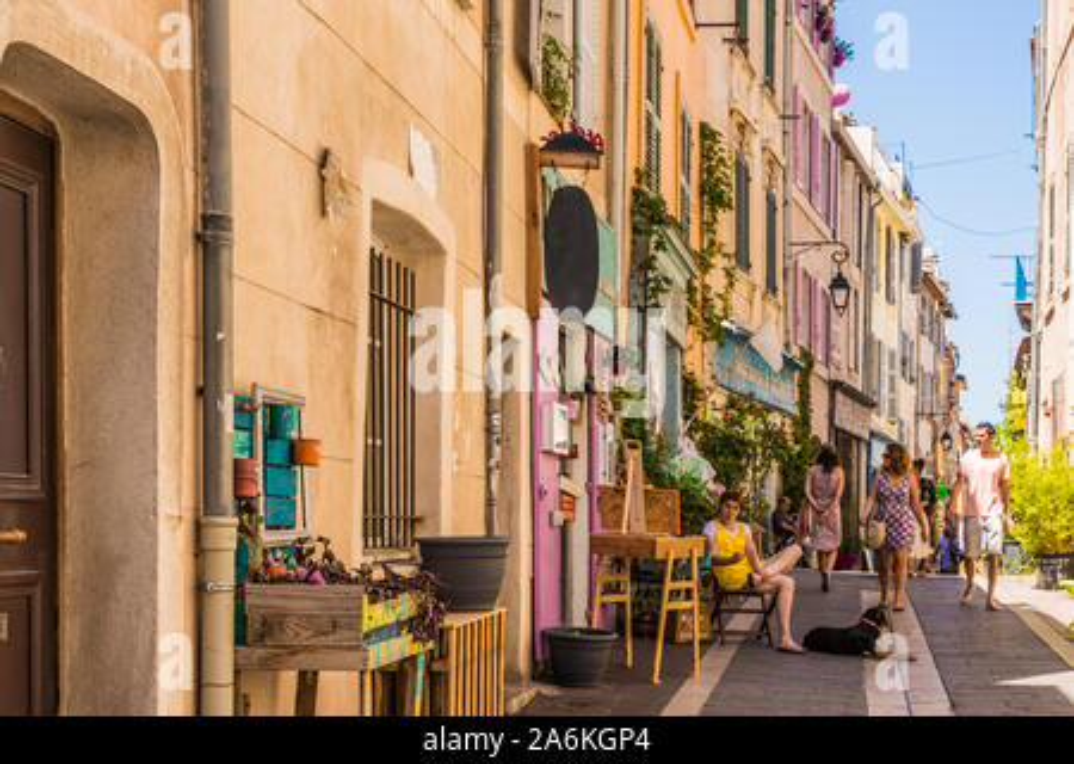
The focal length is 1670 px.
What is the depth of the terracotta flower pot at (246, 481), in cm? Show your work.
Opposite edges: (246, 457), (246, 498)
Physical size ≈ 12.8 cm
Apparent size = 498 - 457 = 41 px
Depth = focal length × physical size / apparent size = 1670 × 12.8 / 41 = 521.4 cm
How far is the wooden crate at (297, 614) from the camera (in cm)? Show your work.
Opposite edges: (245, 611), (364, 611)
Physical size ≈ 36.2 cm
Apparent size = 364 - 245 = 119 px
Depth = focal length × physical size / apparent size = 1670 × 36.2 / 119 = 508.0 cm
